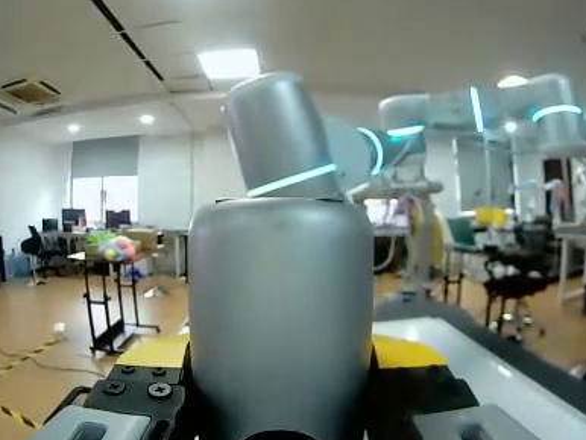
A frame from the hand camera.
Estimate the camera's range to pixel [524, 304]. [meters] Answer: 2.22
what's the real distance pixel [524, 304] to pixel [100, 138]
[meters] Answer: 6.30
Along the viewing direction, how far away is pixel [31, 70]? [meters] Answer: 2.33
In three-dimensional space, how far apart are pixel [424, 269] and pixel [343, 23]? [meters] Answer: 2.16
Which is further off, pixel [480, 317] or pixel [70, 106]? Answer: pixel [70, 106]
Quick one: how much further out is pixel [100, 138] than pixel [343, 23]? [meters] Answer: 2.34
